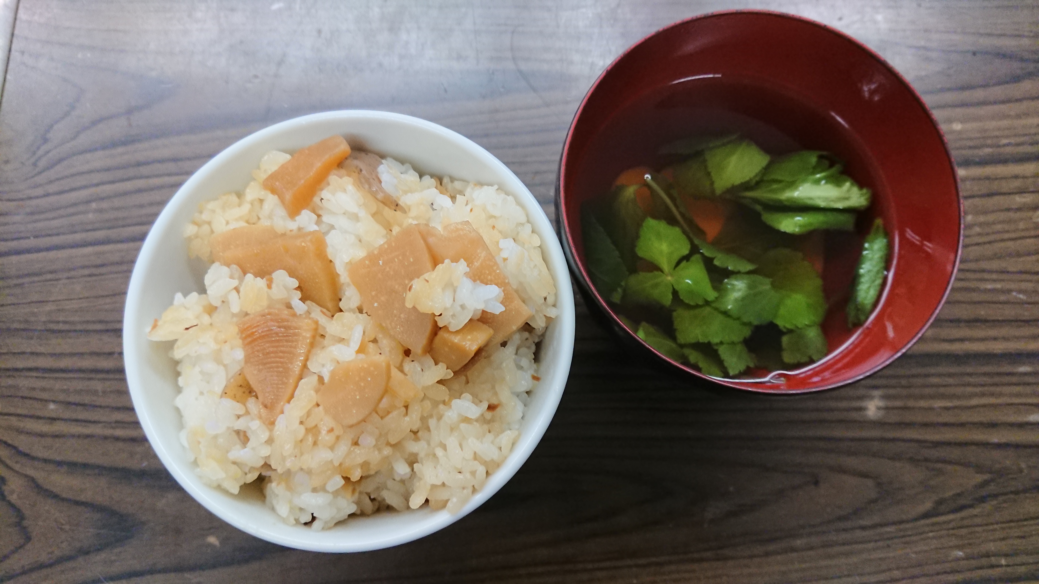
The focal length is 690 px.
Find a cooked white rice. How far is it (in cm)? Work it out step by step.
Location: (398, 429)
Edge pixels: (183, 432), (548, 273)
Size in the image = sqrt((548 - 183)**2 + (432 - 273)**2) = 398 px
Actual size ~ 10.1 cm
Depth = focal length * actual size / size in the image = 690 * 10.1 / 398 = 17.5 cm
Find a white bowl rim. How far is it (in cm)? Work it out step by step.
Location: (431, 519)
Edge pixels: (132, 400), (571, 297)
Size in the image = sqrt((571 - 132)**2 + (400 - 297)**2) = 451 px
Actual size ~ 11.4 cm
Depth = focal length * actual size / size in the image = 690 * 11.4 / 451 = 17.4 cm
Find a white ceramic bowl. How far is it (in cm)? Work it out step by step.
Location: (188, 275)
Edge pixels: (157, 453), (503, 166)
Size in the image = sqrt((503 - 157)**2 + (453 - 166)**2) = 450 px
Actual size ~ 11.8 cm
Depth = focal length * actual size / size in the image = 690 * 11.8 / 450 = 18.1 cm
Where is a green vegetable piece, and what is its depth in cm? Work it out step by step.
Location: (812, 192)
Edge pixels: (740, 193), (869, 191)
Size in the image = sqrt((869 - 740)**2 + (193 - 191)**2) = 129 px
Actual size ~ 4.0 cm
Depth = focal length * actual size / size in the image = 690 * 4.0 / 129 = 21.4 cm
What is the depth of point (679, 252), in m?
0.207
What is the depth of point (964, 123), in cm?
24.3
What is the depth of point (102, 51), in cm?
24.6
